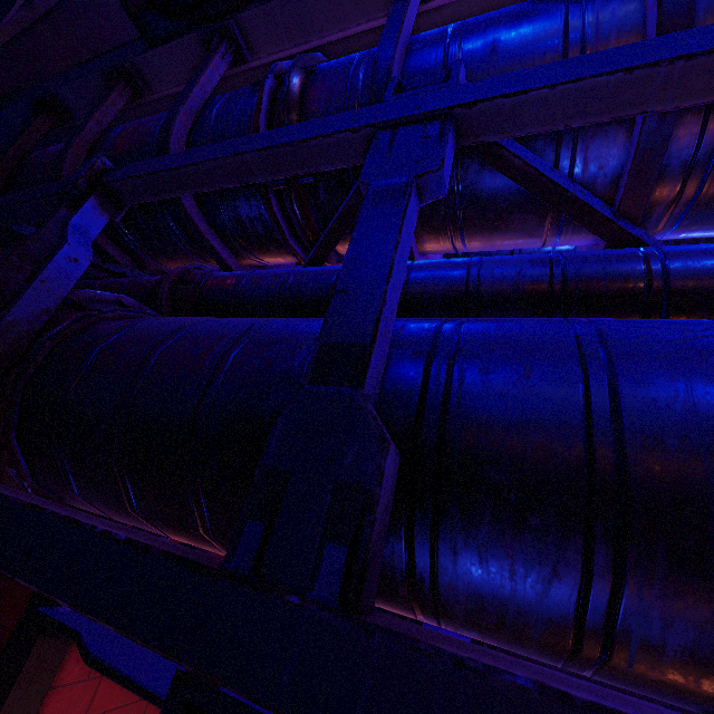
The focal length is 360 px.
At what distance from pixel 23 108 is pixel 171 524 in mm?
6496

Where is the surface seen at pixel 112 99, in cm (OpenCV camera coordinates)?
(-277, -291, 404)

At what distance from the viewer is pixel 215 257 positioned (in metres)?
3.68

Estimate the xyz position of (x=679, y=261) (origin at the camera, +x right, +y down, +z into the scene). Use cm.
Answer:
(179, -53, 198)

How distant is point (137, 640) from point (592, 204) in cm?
289

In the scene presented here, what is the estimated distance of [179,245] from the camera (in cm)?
390

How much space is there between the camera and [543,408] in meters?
1.11

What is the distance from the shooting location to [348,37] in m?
3.46

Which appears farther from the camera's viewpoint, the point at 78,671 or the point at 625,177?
the point at 78,671

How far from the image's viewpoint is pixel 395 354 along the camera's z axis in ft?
4.65

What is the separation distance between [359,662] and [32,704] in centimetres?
667

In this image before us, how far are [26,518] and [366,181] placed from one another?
176 centimetres

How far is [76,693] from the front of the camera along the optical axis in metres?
5.08

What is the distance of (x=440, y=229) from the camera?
293 cm

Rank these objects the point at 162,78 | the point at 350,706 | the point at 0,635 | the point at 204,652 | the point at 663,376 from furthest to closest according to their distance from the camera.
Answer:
1. the point at 0,635
2. the point at 162,78
3. the point at 663,376
4. the point at 204,652
5. the point at 350,706

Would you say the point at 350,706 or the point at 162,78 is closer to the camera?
the point at 350,706

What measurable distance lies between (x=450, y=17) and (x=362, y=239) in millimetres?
3254

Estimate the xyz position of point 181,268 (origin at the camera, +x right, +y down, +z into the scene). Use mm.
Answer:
(-1700, -858, 3453)

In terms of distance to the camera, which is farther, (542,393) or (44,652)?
(44,652)

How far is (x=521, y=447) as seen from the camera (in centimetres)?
108

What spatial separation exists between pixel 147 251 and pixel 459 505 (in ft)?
14.5

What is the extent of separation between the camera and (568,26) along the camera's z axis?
214cm

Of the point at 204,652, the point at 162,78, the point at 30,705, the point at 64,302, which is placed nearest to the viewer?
the point at 204,652
